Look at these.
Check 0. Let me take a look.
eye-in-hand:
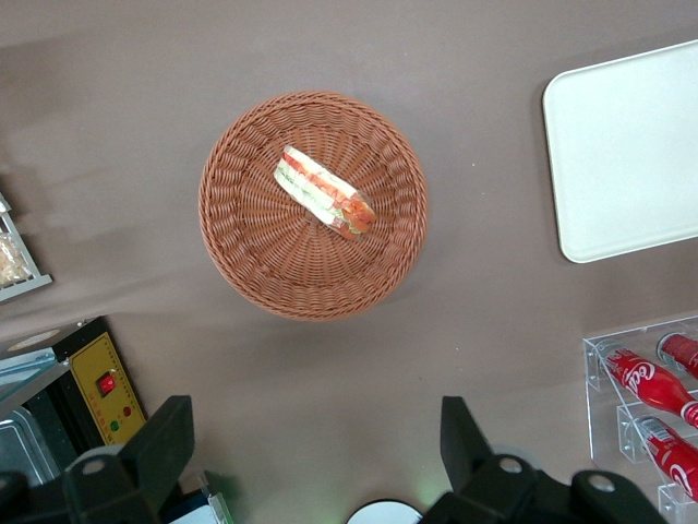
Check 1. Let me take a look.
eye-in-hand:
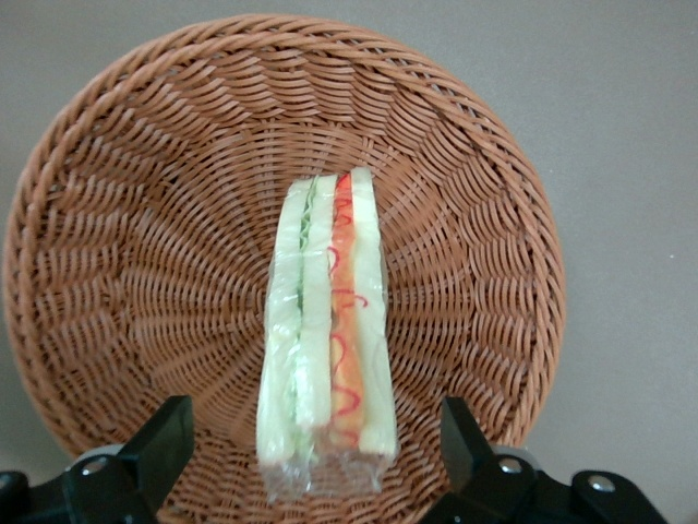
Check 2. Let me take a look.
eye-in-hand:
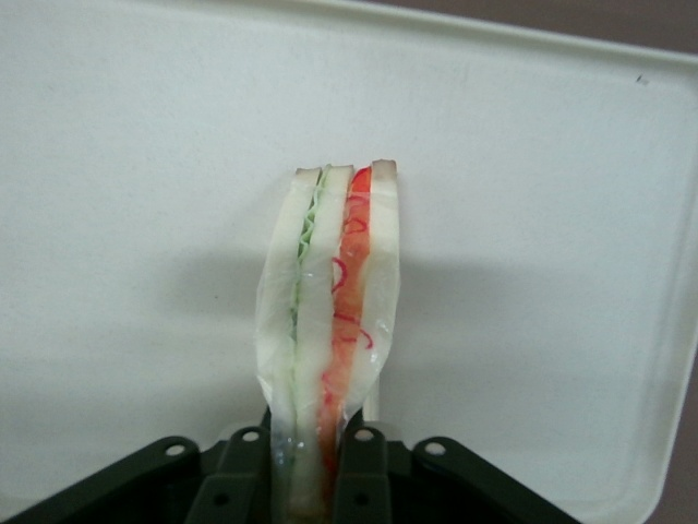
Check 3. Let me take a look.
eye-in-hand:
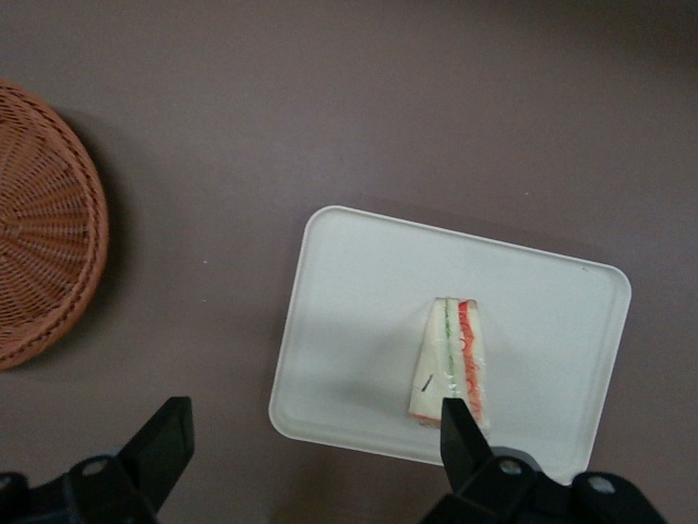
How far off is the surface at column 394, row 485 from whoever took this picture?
0.493 m.
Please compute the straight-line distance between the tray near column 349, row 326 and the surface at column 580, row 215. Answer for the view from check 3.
0.292 m.
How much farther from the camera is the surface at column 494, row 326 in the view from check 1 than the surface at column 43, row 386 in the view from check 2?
0.042 m.
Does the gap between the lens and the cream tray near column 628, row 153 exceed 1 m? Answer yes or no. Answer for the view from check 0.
No.
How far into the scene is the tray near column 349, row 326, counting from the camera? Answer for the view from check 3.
0.477 m.
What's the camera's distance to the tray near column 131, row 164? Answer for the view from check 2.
0.191 m.
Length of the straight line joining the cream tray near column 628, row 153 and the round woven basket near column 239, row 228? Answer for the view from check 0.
0.553 m.
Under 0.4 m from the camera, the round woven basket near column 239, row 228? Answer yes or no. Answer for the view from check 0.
No.
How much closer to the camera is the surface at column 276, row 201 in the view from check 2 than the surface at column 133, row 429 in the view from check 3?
0.274 m.
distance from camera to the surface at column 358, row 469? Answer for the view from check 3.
0.490 m.
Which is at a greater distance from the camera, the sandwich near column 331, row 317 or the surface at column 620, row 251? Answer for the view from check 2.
The surface at column 620, row 251.
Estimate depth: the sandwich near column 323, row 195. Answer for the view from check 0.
0.480 m.
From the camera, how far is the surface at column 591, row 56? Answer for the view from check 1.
0.239 m.
